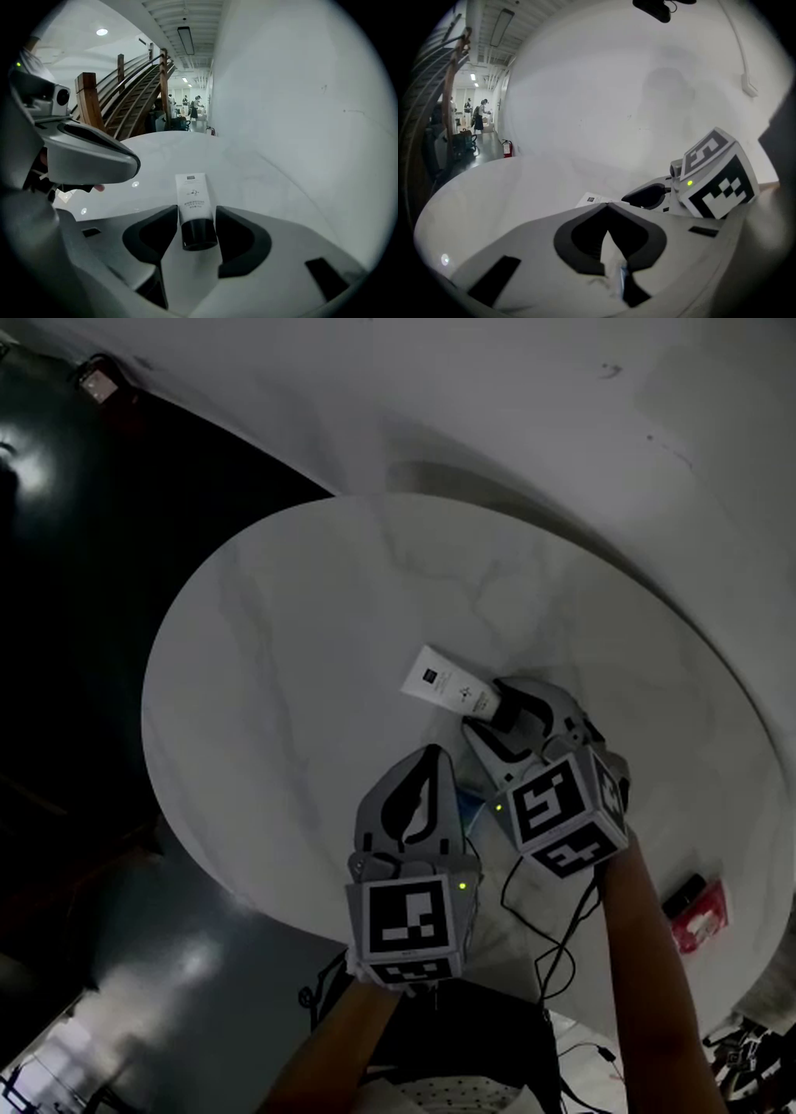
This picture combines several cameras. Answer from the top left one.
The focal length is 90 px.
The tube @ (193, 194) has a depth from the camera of 11.0 centimetres.
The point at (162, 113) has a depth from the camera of 168.1 centimetres.
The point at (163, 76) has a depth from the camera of 154.6 centimetres.
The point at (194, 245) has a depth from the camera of 6.7 centimetres.
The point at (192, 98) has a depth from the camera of 257.8 centimetres.
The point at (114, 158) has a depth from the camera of 6.0 centimetres.
